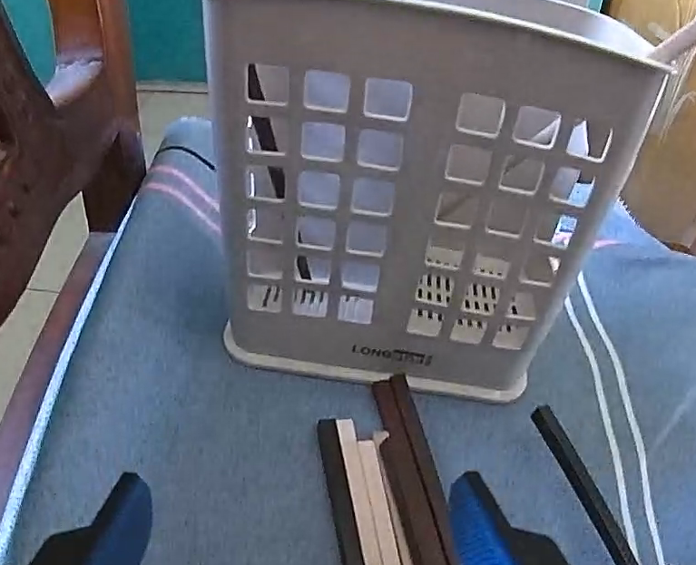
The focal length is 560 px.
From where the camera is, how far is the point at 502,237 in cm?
17.4

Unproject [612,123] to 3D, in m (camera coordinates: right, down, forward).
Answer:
(0.074, -0.045, 0.138)

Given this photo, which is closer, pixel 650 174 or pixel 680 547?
pixel 680 547

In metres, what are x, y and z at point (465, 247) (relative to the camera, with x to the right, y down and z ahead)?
(0.038, -0.012, 0.179)

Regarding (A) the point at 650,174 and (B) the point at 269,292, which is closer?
(B) the point at 269,292

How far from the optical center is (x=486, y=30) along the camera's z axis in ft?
0.413

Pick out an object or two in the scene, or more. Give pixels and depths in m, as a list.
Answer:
- single black chopstick (585,493): 0.188 m
- grey slotted utensil holder (413,167): 0.159 m

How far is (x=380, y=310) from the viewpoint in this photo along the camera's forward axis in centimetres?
19.7

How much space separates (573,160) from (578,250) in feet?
0.113

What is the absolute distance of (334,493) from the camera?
0.183 metres

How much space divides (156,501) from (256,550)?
0.123 ft

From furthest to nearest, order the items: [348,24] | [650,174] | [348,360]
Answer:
[650,174]
[348,360]
[348,24]

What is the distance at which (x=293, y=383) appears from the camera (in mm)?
219

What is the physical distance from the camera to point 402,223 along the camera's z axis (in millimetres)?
172

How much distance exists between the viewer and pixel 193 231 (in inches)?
9.99

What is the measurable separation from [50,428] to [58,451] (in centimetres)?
1.2

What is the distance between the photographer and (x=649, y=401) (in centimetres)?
23.7

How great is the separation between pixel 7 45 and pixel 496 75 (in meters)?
0.146
